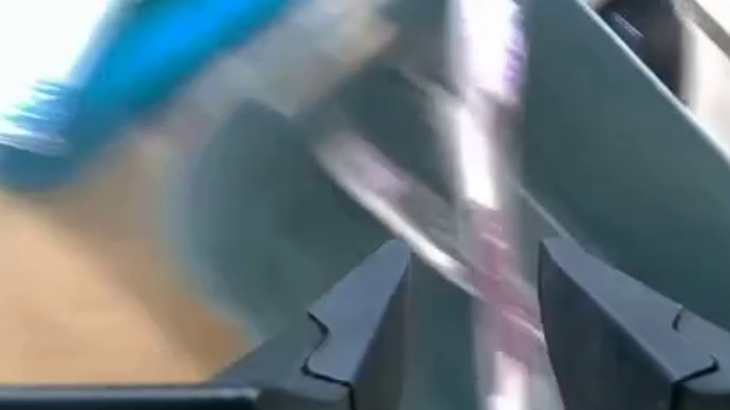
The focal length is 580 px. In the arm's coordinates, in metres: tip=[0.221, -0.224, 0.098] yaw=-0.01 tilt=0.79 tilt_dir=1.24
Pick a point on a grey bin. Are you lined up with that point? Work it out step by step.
Grey bin: at (683, 197)
Going straight down, the gripper lands at: (368, 317)
Offset right in the image ≈ 0.101 m
Offset up in the image ≈ 0.040 m
Image right, in the arm's axes = (cos(yaw), sin(yaw)) = (cos(-0.01), sin(-0.01)) = (1.000, -0.010)
Image up, in the arm's axes = (-sin(yaw), cos(yaw)) = (0.010, 1.000)
Move = offset right × image right + offset up × image up = 0.101 × (1.000, -0.010) + 0.040 × (0.010, 1.000) = (0.101, 0.039) m
New position = tip + move = (0.221, -0.224) + (0.101, 0.039) = (0.322, -0.185) m
Distance to move = √(0.101² + 0.039²) = 0.108 m
Lined up (within 0.02 m)? 0.108 ≥ 0.02, so no
